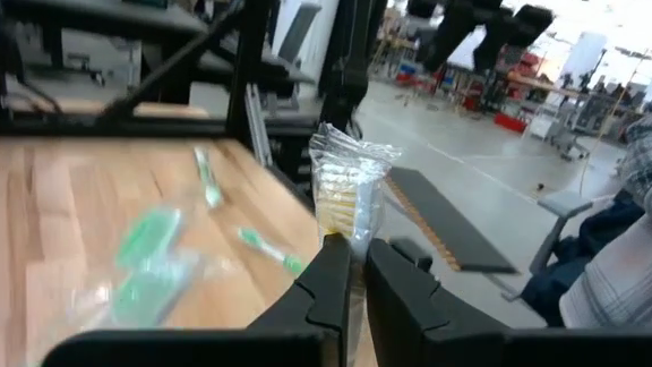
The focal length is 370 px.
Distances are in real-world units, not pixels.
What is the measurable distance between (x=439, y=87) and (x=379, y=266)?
18.653ft

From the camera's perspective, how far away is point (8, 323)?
0.848 feet

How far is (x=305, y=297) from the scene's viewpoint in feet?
0.228

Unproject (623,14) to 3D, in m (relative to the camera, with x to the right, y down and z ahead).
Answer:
(3.623, -2.065, 4.502)

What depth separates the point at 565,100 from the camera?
4935 millimetres

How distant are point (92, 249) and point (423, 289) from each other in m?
0.368

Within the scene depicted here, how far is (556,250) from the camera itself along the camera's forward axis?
123.2cm

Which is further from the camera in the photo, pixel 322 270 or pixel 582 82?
pixel 582 82

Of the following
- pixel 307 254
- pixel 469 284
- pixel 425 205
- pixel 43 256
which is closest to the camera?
pixel 43 256

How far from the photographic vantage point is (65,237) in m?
0.350

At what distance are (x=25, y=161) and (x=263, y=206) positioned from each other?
0.298 meters

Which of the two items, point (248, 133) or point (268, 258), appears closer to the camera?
point (268, 258)

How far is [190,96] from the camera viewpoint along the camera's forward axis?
979 millimetres

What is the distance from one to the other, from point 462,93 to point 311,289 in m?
5.786

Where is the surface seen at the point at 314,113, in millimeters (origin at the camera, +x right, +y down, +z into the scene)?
(-29, -168, 890)

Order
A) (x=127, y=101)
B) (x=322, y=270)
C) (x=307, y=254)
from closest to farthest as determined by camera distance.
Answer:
(x=322, y=270), (x=307, y=254), (x=127, y=101)

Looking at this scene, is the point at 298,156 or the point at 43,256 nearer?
the point at 43,256

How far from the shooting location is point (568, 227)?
1268 mm

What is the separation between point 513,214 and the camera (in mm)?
3024

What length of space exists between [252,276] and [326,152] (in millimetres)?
283

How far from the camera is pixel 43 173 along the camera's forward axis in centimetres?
43.5

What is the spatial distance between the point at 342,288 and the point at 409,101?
551.4cm

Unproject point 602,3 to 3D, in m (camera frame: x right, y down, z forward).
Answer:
(3.411, -2.212, 4.547)
